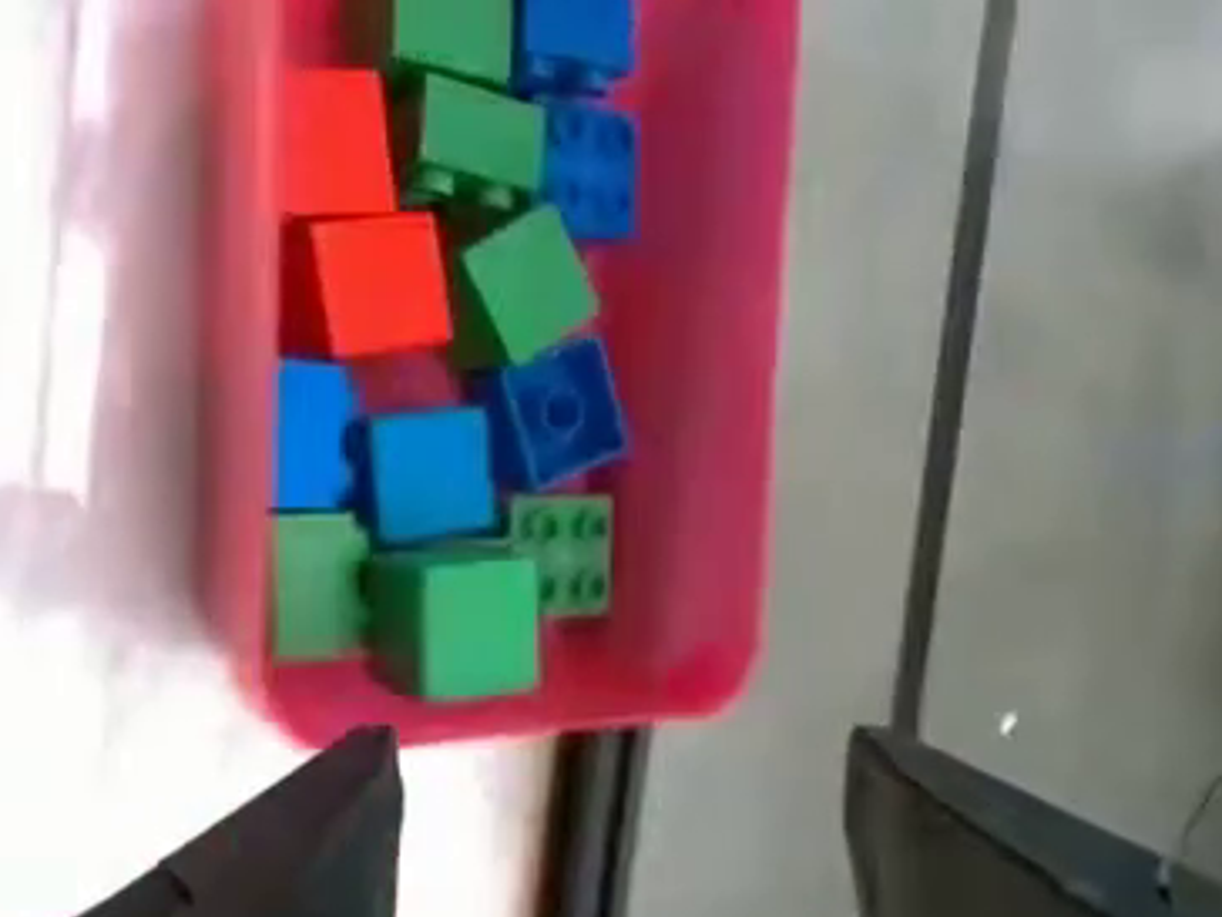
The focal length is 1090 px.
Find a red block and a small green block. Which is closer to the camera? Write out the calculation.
Red block: pixel (340, 176), depth ~ 23.4 cm
Small green block: pixel (555, 522), depth ~ 28.5 cm
Depths: 23.4 < 28.5
Closer: red block
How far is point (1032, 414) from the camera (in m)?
1.782
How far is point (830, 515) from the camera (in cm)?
156.4
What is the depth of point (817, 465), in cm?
154.0
